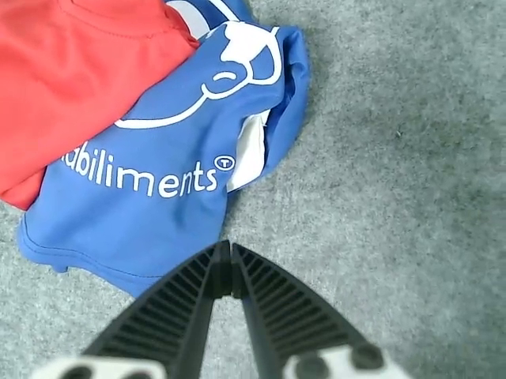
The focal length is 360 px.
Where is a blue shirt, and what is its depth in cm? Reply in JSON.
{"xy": [129, 204], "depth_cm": 20.2}
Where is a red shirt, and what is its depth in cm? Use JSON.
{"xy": [80, 59], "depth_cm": 19.0}
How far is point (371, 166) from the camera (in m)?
0.25
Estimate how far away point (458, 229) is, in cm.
24.3
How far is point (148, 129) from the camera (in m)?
0.19
